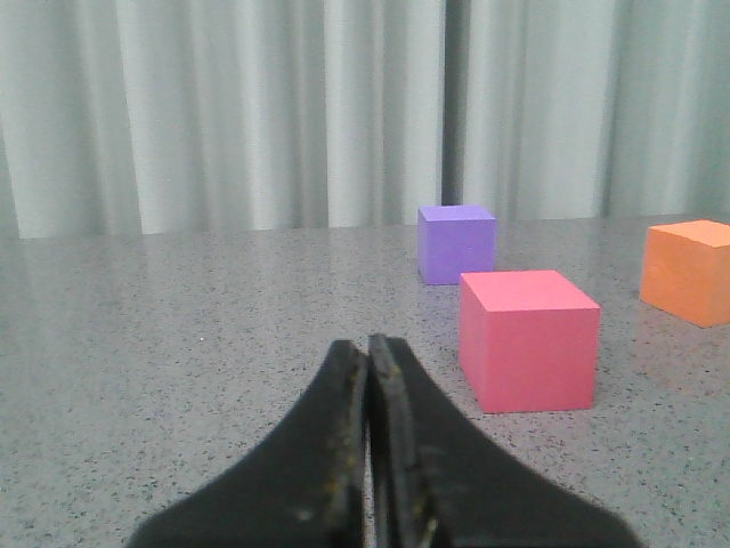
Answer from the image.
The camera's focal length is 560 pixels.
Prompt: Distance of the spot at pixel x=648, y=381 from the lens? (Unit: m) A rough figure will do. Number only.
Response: 0.34

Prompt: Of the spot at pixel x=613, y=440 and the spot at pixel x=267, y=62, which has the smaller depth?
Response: spot at pixel x=613, y=440

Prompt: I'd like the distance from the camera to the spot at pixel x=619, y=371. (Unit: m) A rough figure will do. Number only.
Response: 0.35

